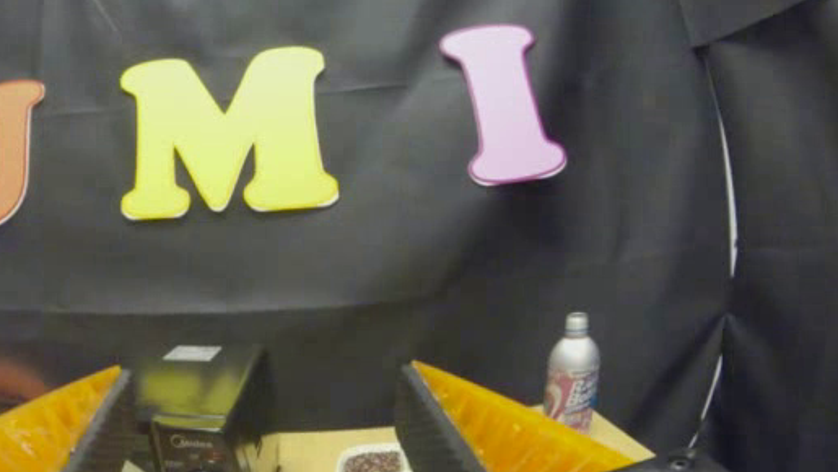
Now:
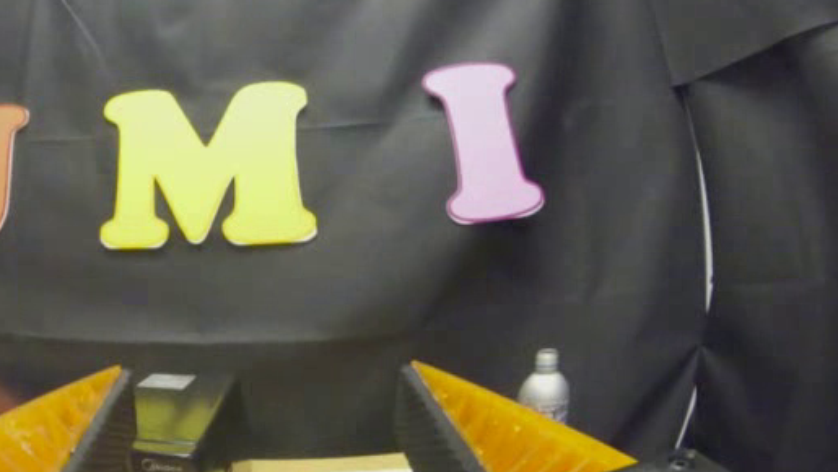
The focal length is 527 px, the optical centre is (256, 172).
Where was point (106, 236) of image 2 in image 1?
[127, 207]
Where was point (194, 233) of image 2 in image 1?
[216, 201]
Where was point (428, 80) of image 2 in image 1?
[445, 43]
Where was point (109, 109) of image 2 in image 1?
[126, 80]
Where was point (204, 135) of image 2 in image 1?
[222, 103]
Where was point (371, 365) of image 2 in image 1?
[399, 331]
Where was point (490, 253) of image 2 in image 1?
[514, 214]
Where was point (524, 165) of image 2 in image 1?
[545, 125]
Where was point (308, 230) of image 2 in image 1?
[330, 194]
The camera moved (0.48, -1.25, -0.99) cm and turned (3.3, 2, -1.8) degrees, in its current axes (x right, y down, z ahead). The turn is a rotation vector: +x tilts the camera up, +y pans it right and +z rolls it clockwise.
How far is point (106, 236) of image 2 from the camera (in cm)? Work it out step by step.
Same point in image 1: (127, 207)
Lens distortion: too large to triangulate
Depth by eye ≈ 85.3 cm
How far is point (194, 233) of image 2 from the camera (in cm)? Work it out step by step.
Same point in image 1: (216, 201)
Lens distortion: too large to triangulate
Depth by eye ≈ 84.2 cm
